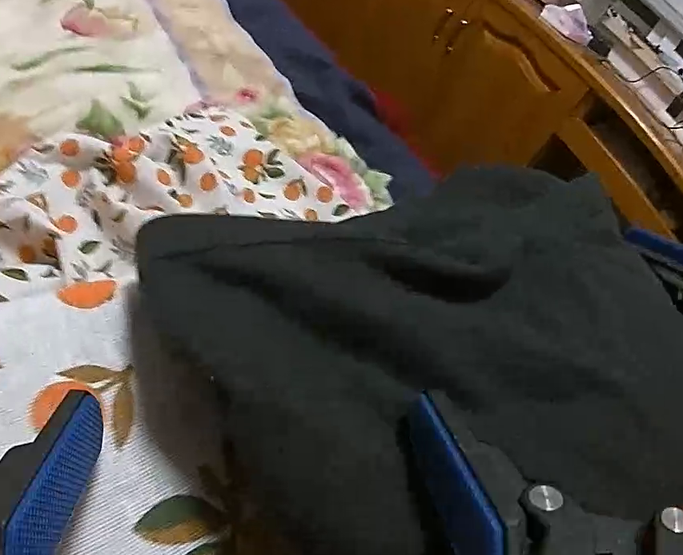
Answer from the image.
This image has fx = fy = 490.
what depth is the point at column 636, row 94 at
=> I'd estimate 1.127 metres.
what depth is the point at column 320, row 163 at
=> I'd estimate 0.640 metres.
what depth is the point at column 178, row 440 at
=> I'd estimate 0.125 metres.
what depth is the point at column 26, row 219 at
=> I'd estimate 0.362 metres.
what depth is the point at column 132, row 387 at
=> I'd estimate 0.126 metres.
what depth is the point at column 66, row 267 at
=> I'd estimate 0.366 metres.
